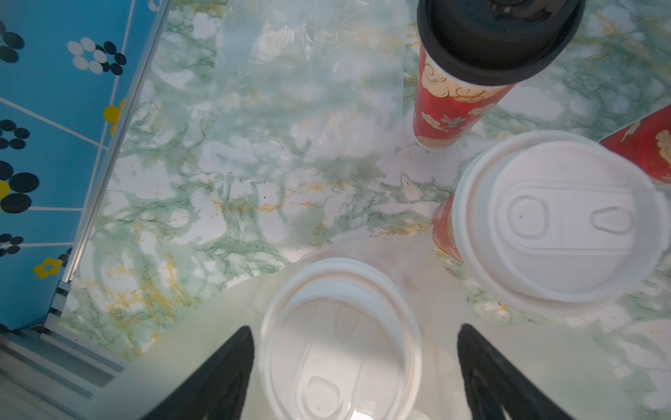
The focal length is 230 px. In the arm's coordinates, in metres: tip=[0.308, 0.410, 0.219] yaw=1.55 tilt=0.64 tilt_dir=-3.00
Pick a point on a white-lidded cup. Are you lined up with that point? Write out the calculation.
White-lidded cup: at (338, 367)
Where the gripper would land, going straight down: (354, 324)
Offset right in the picture ≈ -0.009 m
Offset up in the picture ≈ -0.019 m
Picture right, in the arm's axes = (cos(yaw), sin(yaw)) = (cos(1.55), sin(1.55)) = (0.021, 1.000)
Picture up, in the arm's axes = (-sin(yaw), cos(yaw)) = (-1.000, 0.021)
Move = offset right × picture right + offset up × picture up = -0.009 × (0.021, 1.000) + (-0.019) × (-1.000, 0.021) = (0.019, -0.009) m
Target = tip + move = (0.308, 0.410) + (0.019, -0.009) = (0.327, 0.401) m
Distance to move = √(0.019² + (-0.009)²) = 0.021 m
Lined up (within 0.02 m)? 0.021 ≥ 0.02, so no
